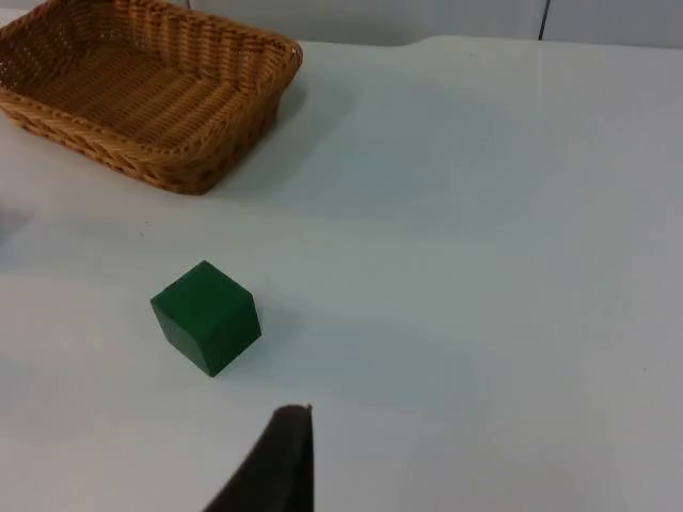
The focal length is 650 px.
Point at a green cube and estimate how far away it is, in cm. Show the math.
Location: (205, 316)
Edges: (177, 280), (241, 352)
Apparent span = sqrt((241 - 177)**2 + (352 - 280)**2) = 96 px
Real span ~ 6.7 cm
Distance from the camera = focal length * real span / apparent span = 650 * 6.7 / 96 = 45.4 cm
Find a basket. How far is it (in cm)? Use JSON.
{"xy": [140, 90], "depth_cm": 66.0}
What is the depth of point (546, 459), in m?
0.408
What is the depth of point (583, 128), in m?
0.615
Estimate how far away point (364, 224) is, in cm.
54.5
